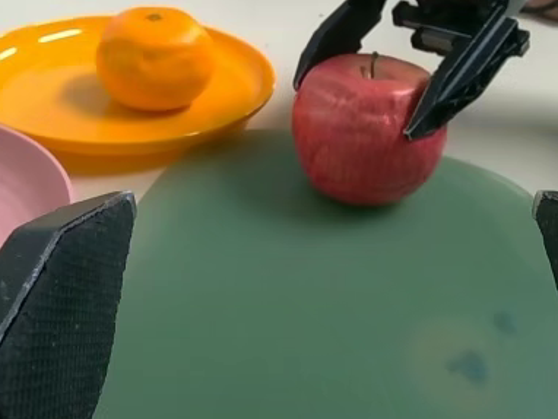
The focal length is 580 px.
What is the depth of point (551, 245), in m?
0.099
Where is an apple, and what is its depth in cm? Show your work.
Position in the image: (357, 100)
Edges: (369, 56), (369, 205)
Span in the image = 205 - 56 = 149 px
Real span ~ 7.6 cm
Depth = focal length * real span / span in the image = 580 * 7.6 / 149 = 29.6 cm
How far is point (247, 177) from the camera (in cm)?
31.6
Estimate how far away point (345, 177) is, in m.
0.283
